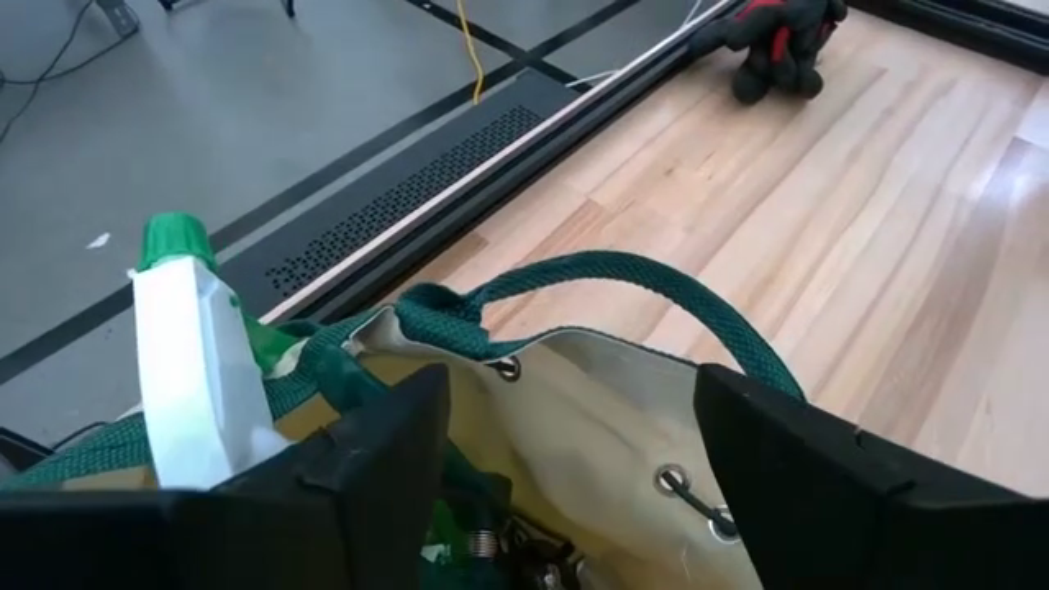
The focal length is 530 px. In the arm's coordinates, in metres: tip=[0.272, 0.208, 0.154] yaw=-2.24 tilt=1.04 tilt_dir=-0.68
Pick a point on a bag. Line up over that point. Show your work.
Bag: at (607, 412)
Going straight down, the gripper lands at: (559, 492)
Gap right in the picture ≈ 0.012 m
Gap up in the picture ≈ 0.015 m
Picture right, in the arm's axes = (cos(yaw), sin(yaw)) = (cos(-2.24), sin(-2.24)) = (-0.620, -0.784)
Picture up, in the arm's axes = (-sin(yaw), cos(yaw)) = (0.784, -0.620)
Move = gap right × picture right + gap up × picture up = 0.012 × (-0.620, -0.784) + 0.015 × (0.784, -0.620) = (0.004, -0.019) m
Target = tip + move = (0.272, 0.208) + (0.004, -0.019) = (0.276, 0.189) m
Length of the move = √(0.004² + (-0.019)²) = 0.019 m
Lined up before moving (within 0.02 m)? 0.019 < 0.02, so yes
